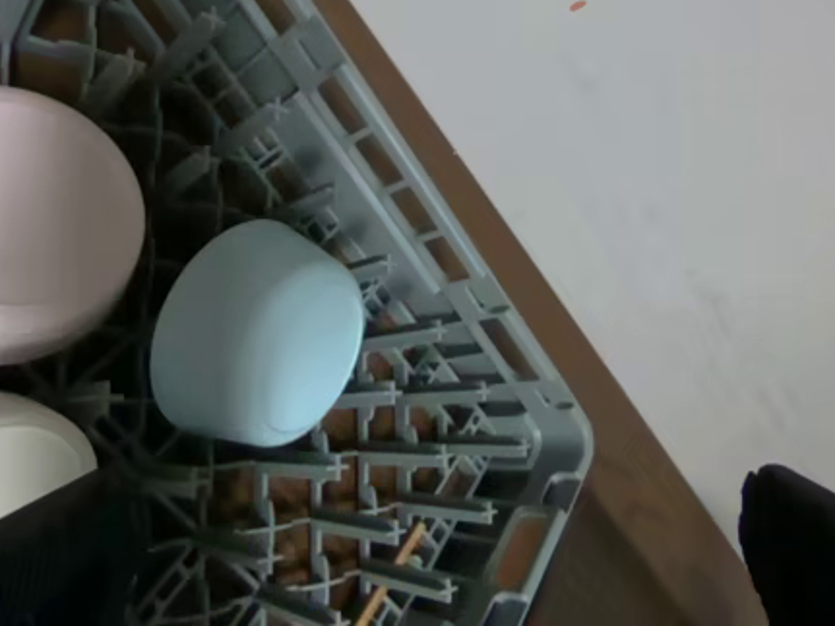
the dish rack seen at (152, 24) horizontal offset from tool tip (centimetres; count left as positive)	17.5
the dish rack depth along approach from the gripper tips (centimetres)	34.0
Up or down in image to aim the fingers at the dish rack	up
